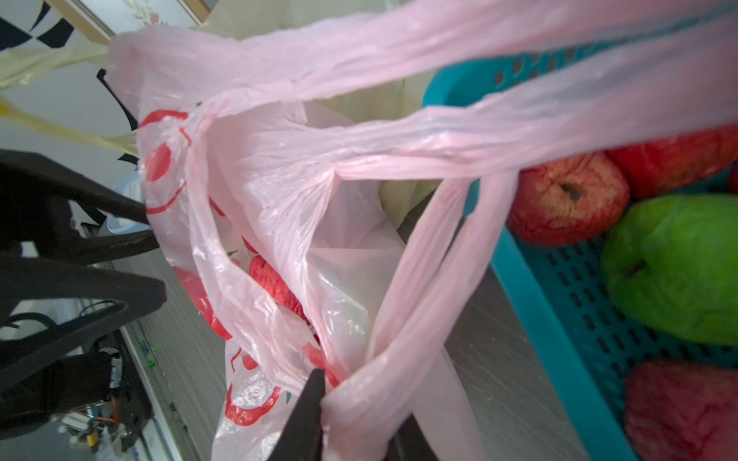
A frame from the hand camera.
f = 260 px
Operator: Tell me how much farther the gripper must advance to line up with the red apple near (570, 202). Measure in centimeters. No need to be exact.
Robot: 8 centimeters
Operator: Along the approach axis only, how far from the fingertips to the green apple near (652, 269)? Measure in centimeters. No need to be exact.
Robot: 5 centimeters
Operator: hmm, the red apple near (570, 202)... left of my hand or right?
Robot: right
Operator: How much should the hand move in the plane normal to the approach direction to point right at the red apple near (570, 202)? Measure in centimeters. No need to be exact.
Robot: 12 centimeters to the right / 4 centimeters up
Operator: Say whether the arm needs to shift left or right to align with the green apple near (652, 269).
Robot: right
